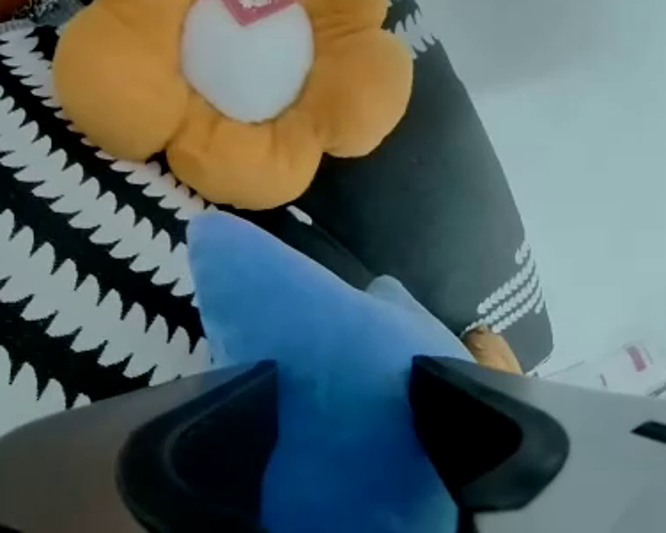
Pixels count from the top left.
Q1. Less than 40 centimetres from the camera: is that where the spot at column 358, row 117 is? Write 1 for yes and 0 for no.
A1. 1

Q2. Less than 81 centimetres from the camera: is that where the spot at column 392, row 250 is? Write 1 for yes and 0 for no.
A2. 1

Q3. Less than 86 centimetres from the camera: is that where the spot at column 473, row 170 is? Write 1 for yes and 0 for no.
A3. 1

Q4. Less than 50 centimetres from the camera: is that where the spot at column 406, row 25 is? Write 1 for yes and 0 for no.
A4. 1

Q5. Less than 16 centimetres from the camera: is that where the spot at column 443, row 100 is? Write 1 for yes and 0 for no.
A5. 0

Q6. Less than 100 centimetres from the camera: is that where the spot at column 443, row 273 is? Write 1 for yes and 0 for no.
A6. 1

